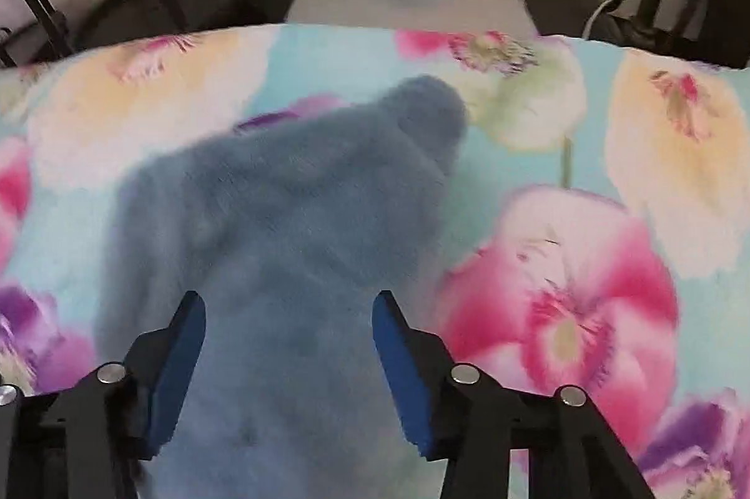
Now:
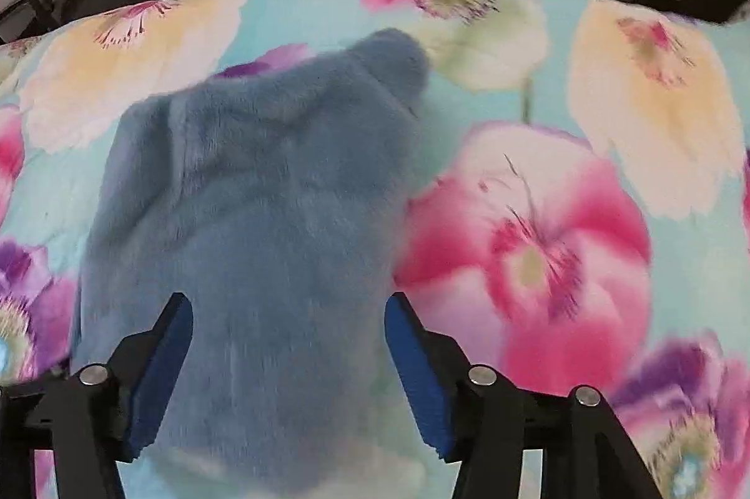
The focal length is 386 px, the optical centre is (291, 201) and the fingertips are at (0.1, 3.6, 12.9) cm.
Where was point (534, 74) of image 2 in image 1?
[573, 133]
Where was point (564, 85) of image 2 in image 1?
[601, 143]
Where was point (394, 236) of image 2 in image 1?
[427, 306]
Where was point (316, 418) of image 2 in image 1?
[336, 485]
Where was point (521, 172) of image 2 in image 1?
[559, 239]
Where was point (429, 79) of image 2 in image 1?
[467, 137]
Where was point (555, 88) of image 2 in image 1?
[593, 148]
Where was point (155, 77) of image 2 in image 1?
[174, 119]
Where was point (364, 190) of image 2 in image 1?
[393, 255]
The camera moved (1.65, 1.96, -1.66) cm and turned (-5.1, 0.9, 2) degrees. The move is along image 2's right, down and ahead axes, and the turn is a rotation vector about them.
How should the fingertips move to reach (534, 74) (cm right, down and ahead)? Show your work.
Same point in image 1: (573, 133)
Lens distortion: too large to triangulate
Estimated depth ≈ 23.6 cm
Right of the camera ≈ 18.3 cm
Down from the camera ≈ -9.6 cm
From the fingertips = (right, down, depth) - fingertips = (18.3, -9.6, 23.6) - (0.1, 3.6, 12.9) = (18.2, -13.2, 10.7) cm
Would the fingertips close on that exact spot? no
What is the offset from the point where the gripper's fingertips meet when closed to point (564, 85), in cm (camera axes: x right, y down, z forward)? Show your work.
Same point in image 1: (601, 143)
Lens distortion: too large to triangulate
Estimated depth ≈ 22.8 cm
Right of the camera ≈ 20.7 cm
Down from the camera ≈ -8.8 cm
From the fingertips = (right, down, depth) - fingertips = (20.7, -8.8, 22.8) - (0.1, 3.6, 12.9) = (20.6, -12.4, 9.9) cm
Would the fingertips close on that exact spot? no
